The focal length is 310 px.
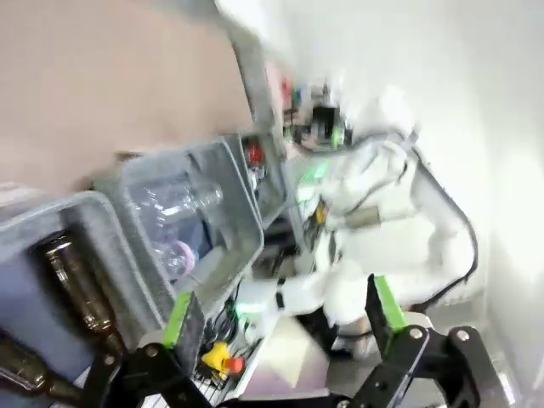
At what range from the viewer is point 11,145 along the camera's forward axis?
0.245m

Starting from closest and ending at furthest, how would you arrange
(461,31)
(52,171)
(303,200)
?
(52,171) → (303,200) → (461,31)

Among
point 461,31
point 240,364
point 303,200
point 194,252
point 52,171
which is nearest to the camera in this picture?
point 52,171

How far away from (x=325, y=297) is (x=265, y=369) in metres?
0.328

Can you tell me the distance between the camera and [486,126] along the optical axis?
2864 mm

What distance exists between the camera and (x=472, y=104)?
9.481ft

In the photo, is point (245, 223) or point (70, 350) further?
point (245, 223)

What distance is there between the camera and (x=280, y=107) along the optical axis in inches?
73.26

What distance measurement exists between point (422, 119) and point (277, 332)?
302.5 centimetres

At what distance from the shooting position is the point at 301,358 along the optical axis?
3.631 feet

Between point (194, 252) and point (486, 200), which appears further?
point (486, 200)

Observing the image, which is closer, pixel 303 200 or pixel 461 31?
pixel 303 200

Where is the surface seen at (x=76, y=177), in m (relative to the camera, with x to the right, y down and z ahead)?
(-0.251, -0.041, 0.338)

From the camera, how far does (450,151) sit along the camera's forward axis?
3136mm

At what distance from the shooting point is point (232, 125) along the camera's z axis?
835 millimetres

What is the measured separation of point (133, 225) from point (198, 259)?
0.839 feet

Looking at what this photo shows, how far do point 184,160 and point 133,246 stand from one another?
26.7 centimetres

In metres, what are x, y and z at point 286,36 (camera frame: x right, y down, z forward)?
(0.112, -1.506, 2.414)

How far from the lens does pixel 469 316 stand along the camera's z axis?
3.237 metres

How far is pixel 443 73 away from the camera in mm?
2888

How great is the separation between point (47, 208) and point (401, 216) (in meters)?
3.438

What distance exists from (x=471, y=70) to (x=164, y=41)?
357.6cm

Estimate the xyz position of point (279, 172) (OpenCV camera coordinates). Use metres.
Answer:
(0.018, -0.110, 0.919)
